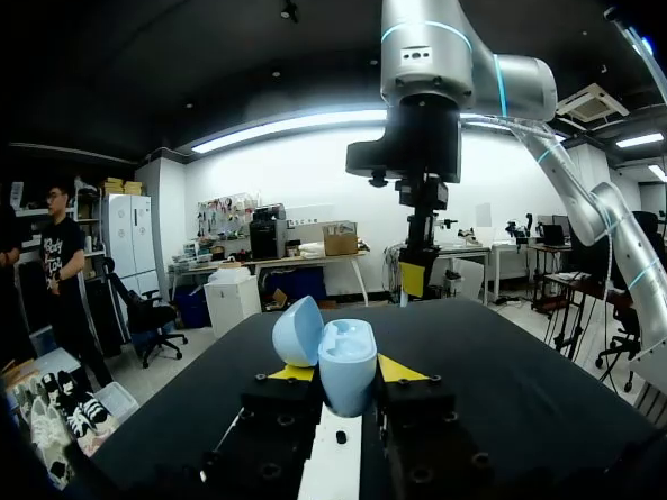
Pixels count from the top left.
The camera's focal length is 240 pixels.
- depth of the case near <344, 369>
- 0.09 m
- depth of the surface at <254, 305>
- 2.31 m
- depth of the surface at <311, 70>
- 2.50 m
- depth of the surface at <360, 366>
- 0.09 m
- depth of the surface at <236, 319>
- 2.08 m
- depth of the surface at <212, 258>
- 3.12 m
- In this photo, does the surface at <268, 220> lie less than 2 m from the point the shot was taken from?
- no
- Estimate the real-world distance between the surface at <212, 258> and the case near <344, 369>.
- 3.51 m
